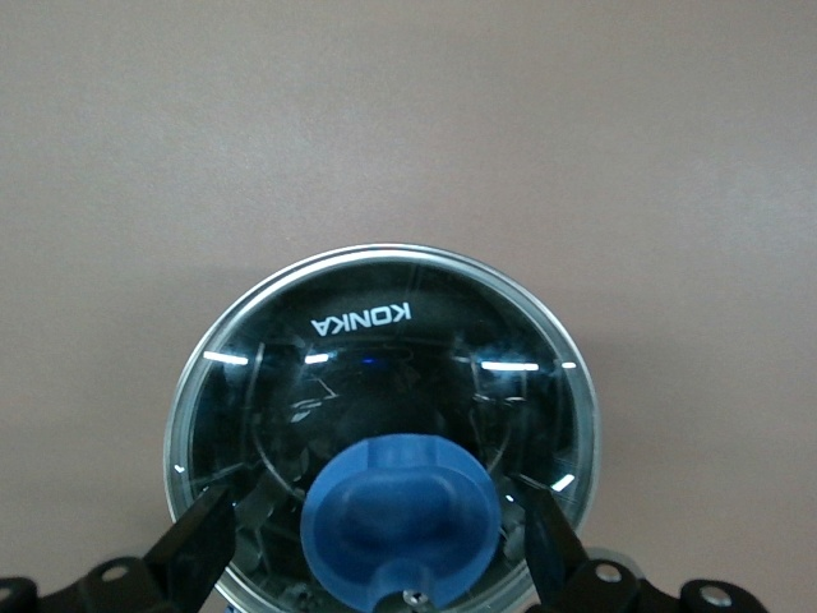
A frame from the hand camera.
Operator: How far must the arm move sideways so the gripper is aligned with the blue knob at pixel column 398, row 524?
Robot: 0.6 cm to the right.
